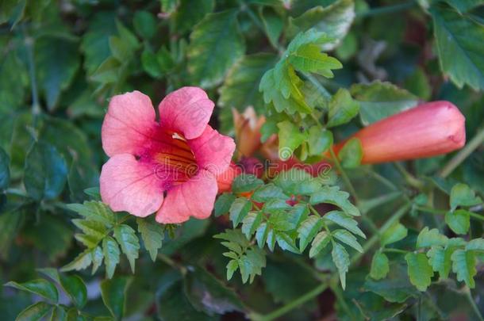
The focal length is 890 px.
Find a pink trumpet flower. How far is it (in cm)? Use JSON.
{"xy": [163, 155], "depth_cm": 34.7}
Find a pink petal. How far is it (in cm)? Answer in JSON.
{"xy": [128, 124], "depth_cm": 32.7}
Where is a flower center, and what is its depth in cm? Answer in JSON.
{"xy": [174, 158], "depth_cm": 35.2}
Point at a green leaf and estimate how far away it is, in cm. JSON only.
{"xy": [214, 47], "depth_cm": 39.4}
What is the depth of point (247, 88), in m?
0.394
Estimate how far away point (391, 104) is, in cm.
38.5
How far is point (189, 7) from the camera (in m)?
0.397
